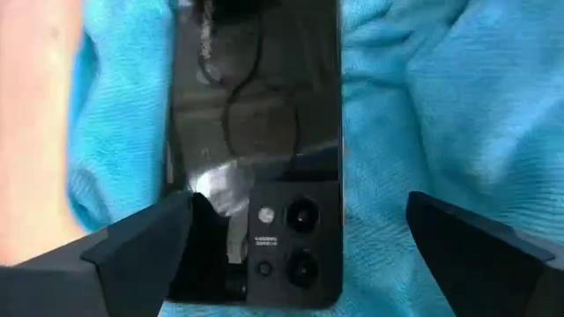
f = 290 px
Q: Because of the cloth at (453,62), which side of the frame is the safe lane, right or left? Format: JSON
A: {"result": "left"}
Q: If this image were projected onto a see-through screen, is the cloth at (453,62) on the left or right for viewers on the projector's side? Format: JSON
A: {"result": "right"}
